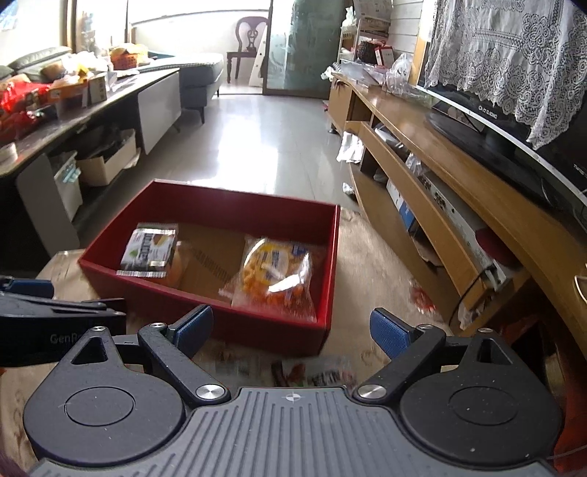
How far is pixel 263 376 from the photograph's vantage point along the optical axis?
0.798 ft

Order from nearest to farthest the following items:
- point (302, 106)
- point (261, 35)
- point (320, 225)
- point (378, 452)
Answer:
point (378, 452) → point (320, 225) → point (302, 106) → point (261, 35)

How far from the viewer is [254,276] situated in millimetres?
279

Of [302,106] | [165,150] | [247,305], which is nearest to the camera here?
[247,305]

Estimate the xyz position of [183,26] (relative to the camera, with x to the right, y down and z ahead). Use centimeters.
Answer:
(-134.8, -273.8, 234.1)

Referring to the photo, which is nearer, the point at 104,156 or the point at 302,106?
the point at 104,156

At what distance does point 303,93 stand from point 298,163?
1.574m

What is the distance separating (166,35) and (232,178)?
3034 millimetres

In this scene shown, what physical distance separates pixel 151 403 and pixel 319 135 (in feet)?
5.268

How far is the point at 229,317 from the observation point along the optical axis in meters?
0.226

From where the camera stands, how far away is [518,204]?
0.349 metres

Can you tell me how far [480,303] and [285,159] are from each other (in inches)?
41.42

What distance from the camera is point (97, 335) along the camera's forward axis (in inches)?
2.80

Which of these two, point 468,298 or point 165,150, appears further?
point 165,150

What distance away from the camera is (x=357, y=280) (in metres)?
0.340

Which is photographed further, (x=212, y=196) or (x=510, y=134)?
(x=510, y=134)

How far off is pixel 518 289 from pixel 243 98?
2.347 meters

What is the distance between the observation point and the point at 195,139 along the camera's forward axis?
131.3cm

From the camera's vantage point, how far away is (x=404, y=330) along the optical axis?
97 millimetres

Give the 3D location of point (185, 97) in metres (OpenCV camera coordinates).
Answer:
(-0.619, -0.870, 1.327)

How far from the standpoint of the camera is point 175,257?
0.291 metres

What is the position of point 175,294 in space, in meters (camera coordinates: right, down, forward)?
(-0.103, 0.041, 0.223)

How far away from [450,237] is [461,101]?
1.538 feet
